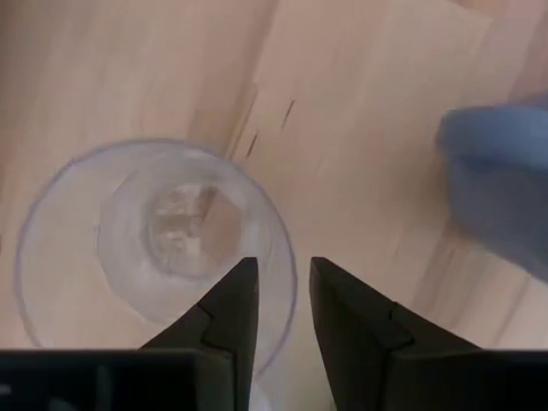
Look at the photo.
Would you say the surface at column 111, row 59 lies more than 27 centimetres from where the camera is? Answer yes or no.
No.

i need the depth for the surface at column 83, row 321
In cm, please.
About 17.9 centimetres.

How far is the surface at column 41, row 192 away from the surface at column 127, row 329, in cm?
About 7.8 centimetres.

Tell me the distance from the camera to the surface at column 244, row 359. In cm, please.
About 7.2 centimetres.

Say the depth of the surface at column 127, row 329. In cm, please.
About 18.2 centimetres.

Looking at this photo, what's the depth of the surface at column 451, row 137, in cm?
About 12.1 centimetres.

What is the distance between the camera and the surface at column 359, row 42, in cm?
About 17.3 centimetres.

